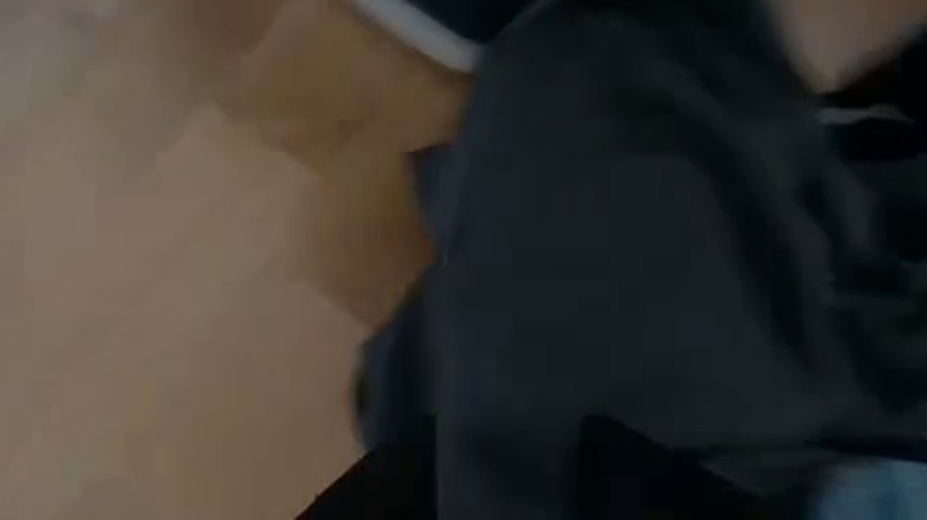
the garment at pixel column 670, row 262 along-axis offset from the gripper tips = 6.5 cm
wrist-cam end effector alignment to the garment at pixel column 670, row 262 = 4.5 cm right / 1.5 cm up
